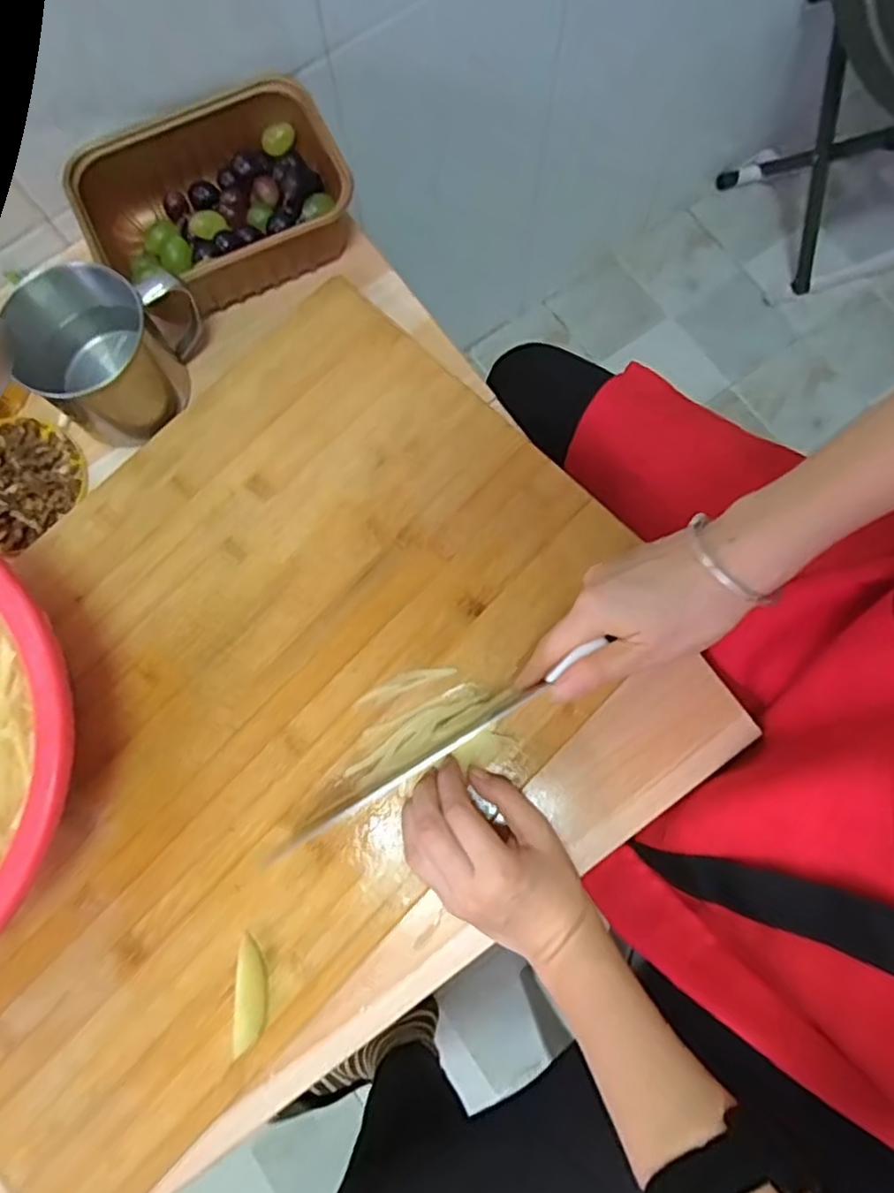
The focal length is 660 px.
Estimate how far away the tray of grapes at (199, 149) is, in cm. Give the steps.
Opposite edges: (90, 253), (340, 151)
True size ≈ 19.7 cm
Apparent size = √((340 - 90)² + (253 - 151)²) = 270 px
Distance = focal length · true size / apparent size = 660 · 19.7 / 270 = 48.2 cm
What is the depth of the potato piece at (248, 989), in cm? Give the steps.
Opposite edges: (249, 934), (241, 1056)
True size ≈ 7.2 cm
Apparent size = √((249 - 241)² + (1056 - 934)²) = 122 px
Distance = focal length · true size / apparent size = 660 · 7.2 / 122 = 39.0 cm
